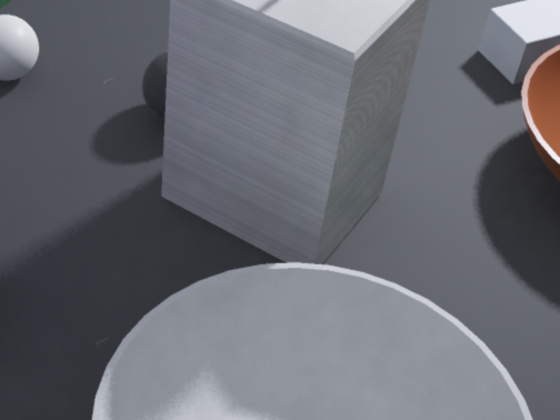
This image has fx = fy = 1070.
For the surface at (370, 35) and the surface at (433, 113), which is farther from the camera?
The surface at (433, 113).

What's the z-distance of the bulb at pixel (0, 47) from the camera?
~59.8cm.

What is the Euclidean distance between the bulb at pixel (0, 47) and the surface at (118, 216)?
~12.8cm.

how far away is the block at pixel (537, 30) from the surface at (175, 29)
~26.8cm.

